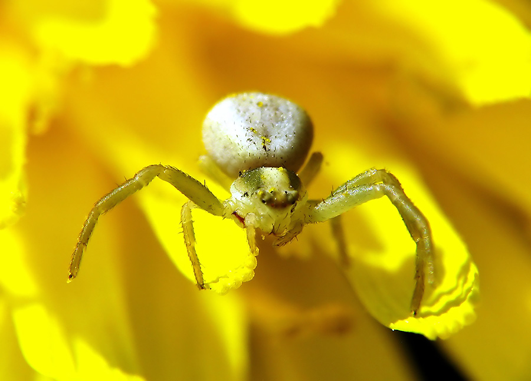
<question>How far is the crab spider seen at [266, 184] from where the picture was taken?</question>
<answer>Approximately 4.8 centimeters</answer>
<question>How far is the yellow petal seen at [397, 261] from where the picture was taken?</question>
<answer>Approximately 4.1 centimeters</answer>
